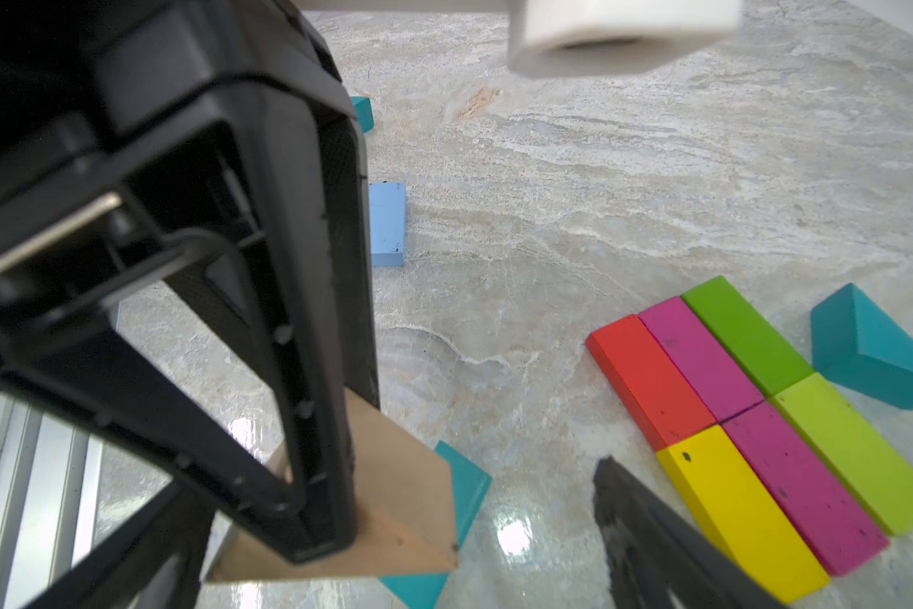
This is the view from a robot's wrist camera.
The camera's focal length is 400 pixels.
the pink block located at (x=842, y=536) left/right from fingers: 0.183 m right
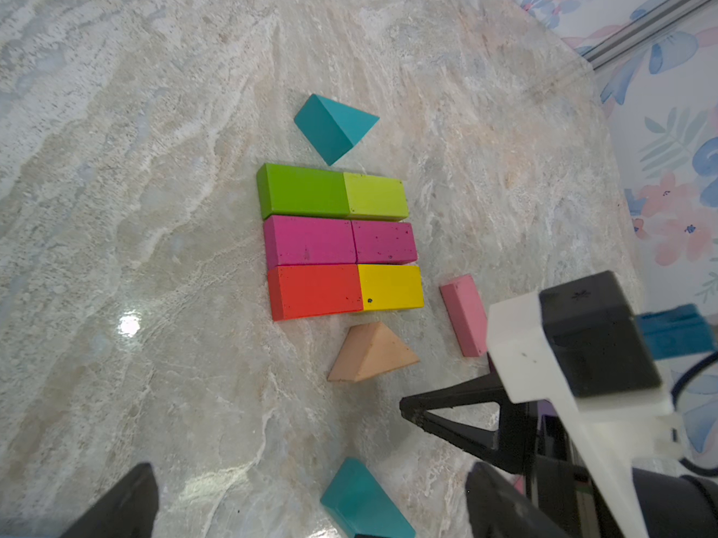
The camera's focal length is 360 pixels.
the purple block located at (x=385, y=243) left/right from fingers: 0.051 m right
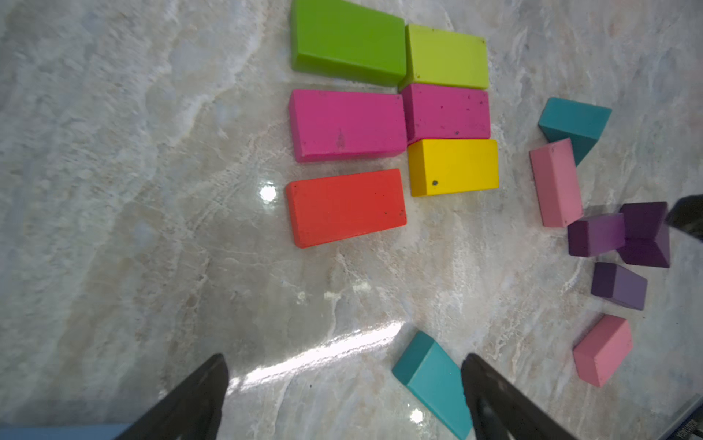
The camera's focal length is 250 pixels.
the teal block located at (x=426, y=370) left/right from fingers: 0.045 m right
